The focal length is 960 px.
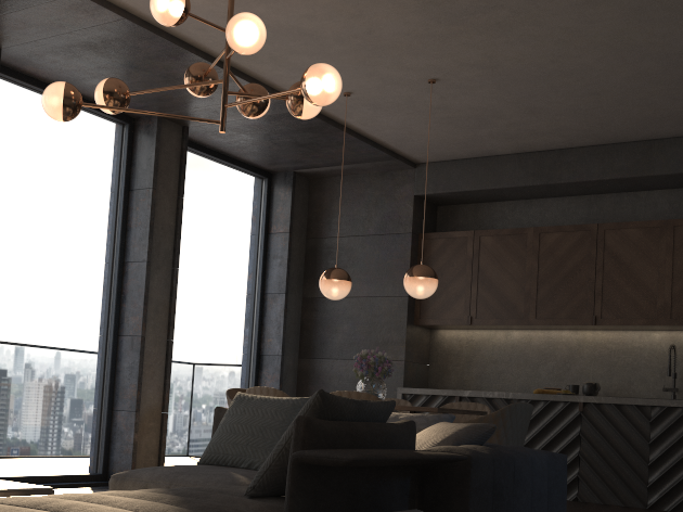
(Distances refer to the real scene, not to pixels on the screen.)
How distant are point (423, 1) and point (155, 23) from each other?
171 cm

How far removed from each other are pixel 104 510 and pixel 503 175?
639 cm

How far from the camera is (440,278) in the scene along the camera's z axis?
8.90 metres

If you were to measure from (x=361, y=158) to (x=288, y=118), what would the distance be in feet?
4.12

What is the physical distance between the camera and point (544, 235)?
8.44 meters

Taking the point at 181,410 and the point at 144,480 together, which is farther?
the point at 181,410

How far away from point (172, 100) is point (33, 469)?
2.99 m

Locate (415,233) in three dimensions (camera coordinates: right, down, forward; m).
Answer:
(0.69, -0.20, 9.05)

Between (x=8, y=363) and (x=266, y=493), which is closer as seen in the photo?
(x=266, y=493)

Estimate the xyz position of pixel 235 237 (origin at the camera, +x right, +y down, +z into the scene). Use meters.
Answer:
(-1.00, -0.18, 9.10)

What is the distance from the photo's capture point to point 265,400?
5085 millimetres

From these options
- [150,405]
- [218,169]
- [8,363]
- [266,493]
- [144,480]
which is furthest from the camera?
[218,169]

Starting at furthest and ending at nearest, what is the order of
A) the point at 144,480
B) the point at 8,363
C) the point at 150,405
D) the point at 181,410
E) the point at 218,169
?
the point at 218,169 > the point at 181,410 > the point at 150,405 > the point at 8,363 > the point at 144,480

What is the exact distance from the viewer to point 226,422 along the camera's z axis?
507cm

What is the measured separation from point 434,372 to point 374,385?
2.65m

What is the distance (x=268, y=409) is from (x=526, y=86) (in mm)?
3213

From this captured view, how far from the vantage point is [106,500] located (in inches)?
117

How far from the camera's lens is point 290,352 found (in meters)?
9.31

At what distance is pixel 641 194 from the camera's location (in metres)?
8.40

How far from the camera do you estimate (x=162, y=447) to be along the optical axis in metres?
7.69

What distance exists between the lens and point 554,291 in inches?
327

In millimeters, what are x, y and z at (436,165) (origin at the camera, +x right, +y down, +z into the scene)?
(872, -826, 8975)
